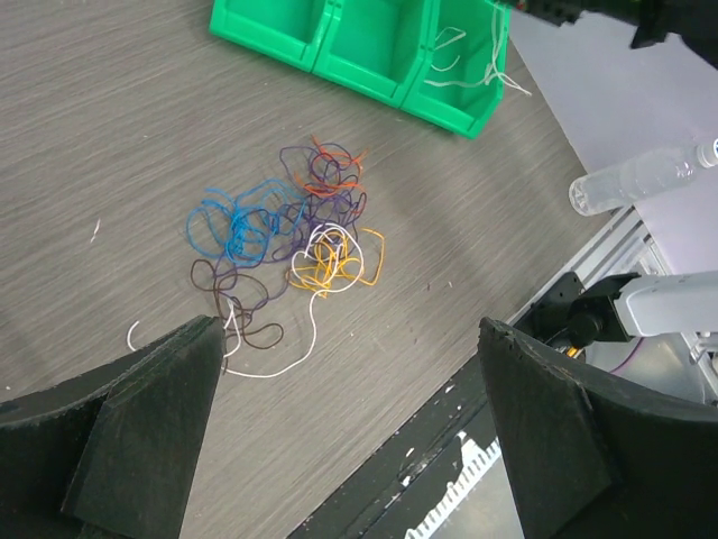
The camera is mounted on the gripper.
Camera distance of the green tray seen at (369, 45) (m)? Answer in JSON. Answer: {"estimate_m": 0.594}
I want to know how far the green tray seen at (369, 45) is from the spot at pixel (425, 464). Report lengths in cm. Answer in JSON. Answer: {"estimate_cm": 55.1}
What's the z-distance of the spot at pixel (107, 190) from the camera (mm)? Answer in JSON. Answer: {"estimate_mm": 441}
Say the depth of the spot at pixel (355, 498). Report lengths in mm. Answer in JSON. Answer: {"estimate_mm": 500}
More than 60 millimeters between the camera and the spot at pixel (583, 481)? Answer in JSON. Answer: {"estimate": true}
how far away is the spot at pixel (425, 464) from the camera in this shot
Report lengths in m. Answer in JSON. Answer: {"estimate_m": 0.541}
